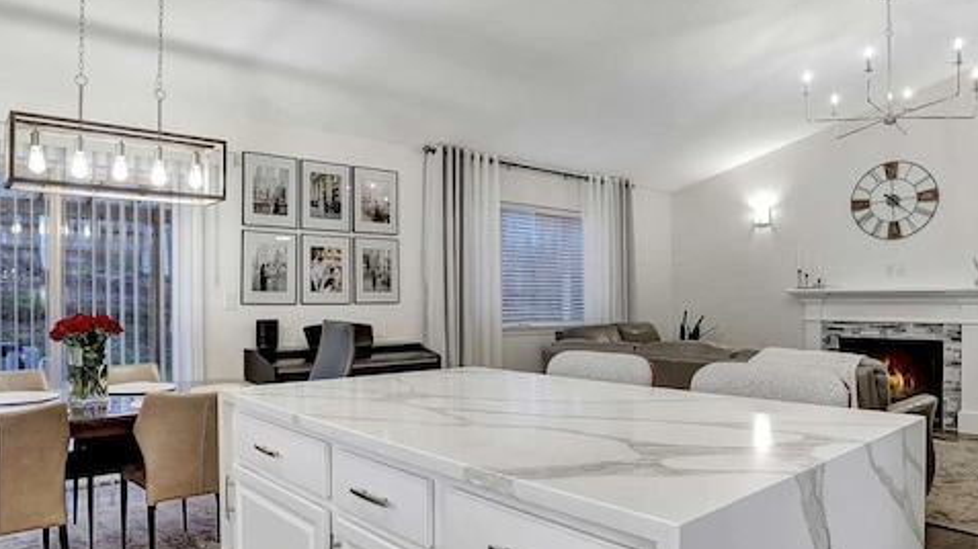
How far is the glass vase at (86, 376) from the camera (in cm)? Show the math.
Endpoints: (86, 345), (88, 408)
Real size ~ 29.8 cm
Size in the image = sqrt((88 - 86)**2 + (408 - 345)**2) = 63 px
Focal length ~ 650 px
Distance = focal length * real size / size in the image = 650 * 29.8 / 63 = 307.5 cm
